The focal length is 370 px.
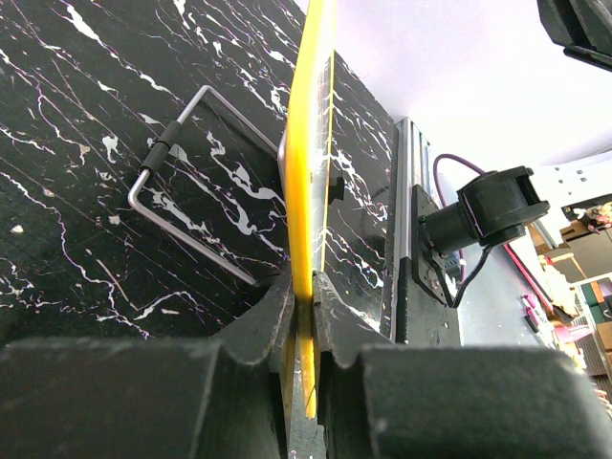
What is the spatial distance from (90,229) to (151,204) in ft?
0.14

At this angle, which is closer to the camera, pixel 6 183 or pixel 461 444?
pixel 461 444

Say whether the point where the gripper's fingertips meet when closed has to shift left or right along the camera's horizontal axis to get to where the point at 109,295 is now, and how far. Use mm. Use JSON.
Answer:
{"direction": "left", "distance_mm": 106}

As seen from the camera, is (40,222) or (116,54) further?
(116,54)

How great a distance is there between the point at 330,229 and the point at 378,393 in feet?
1.16

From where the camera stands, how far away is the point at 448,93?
0.70m

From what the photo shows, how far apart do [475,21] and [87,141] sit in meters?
0.63

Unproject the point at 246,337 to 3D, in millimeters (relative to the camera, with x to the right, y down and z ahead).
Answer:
(-14, 24, 84)

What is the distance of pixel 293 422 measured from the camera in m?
0.26

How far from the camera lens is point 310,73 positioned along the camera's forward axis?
0.10 meters

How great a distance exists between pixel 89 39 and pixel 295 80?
0.816ft

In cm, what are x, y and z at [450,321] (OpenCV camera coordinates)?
(18.8, 11.7, 48.7)

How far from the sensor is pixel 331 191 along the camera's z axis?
384 millimetres

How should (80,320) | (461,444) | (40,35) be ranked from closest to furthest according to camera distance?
(461,444) < (80,320) < (40,35)

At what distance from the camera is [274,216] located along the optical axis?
33.1cm

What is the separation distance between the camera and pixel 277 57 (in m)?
0.46

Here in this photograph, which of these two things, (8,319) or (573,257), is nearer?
(8,319)

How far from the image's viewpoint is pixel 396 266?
0.46 metres

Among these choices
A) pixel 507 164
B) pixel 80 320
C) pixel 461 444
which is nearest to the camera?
pixel 461 444

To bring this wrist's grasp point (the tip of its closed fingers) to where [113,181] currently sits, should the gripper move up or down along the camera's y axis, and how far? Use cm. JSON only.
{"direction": "up", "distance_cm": 5.2}

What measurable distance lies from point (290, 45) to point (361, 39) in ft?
0.68

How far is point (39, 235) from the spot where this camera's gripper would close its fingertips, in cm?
14.3

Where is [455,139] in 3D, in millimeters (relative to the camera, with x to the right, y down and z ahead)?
(306, -194, 765)

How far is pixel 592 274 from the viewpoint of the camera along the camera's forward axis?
3599 mm

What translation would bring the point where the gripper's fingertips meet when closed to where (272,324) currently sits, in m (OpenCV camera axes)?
(-0.007, 0.003, -0.057)

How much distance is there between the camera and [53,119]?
0.722 feet

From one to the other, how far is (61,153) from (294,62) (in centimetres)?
34.5
